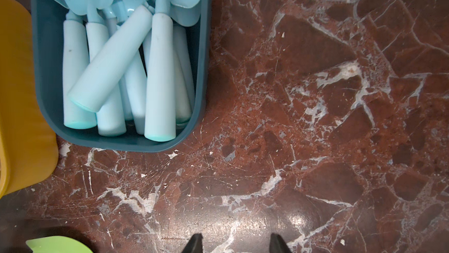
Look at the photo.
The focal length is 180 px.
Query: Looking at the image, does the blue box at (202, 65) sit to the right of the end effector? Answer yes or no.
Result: no
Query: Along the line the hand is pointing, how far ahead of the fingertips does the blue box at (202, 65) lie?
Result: 105 mm
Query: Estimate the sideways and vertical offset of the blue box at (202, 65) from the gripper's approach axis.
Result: left 31 mm, then up 74 mm
